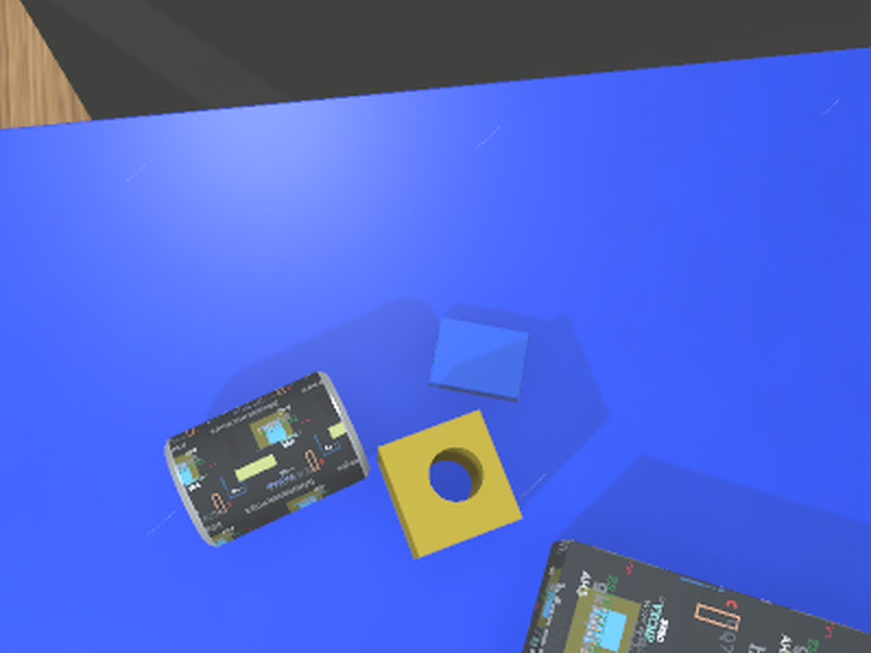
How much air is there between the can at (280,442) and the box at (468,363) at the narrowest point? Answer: 2.4 inches
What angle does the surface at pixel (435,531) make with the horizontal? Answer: 0°
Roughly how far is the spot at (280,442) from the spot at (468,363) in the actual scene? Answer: 5.8 inches
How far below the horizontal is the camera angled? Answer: 76°
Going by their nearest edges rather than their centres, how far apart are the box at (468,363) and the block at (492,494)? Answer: 0.9 inches
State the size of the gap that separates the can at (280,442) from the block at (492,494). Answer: 0.3 inches
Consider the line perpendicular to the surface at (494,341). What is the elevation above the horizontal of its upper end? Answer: 90°
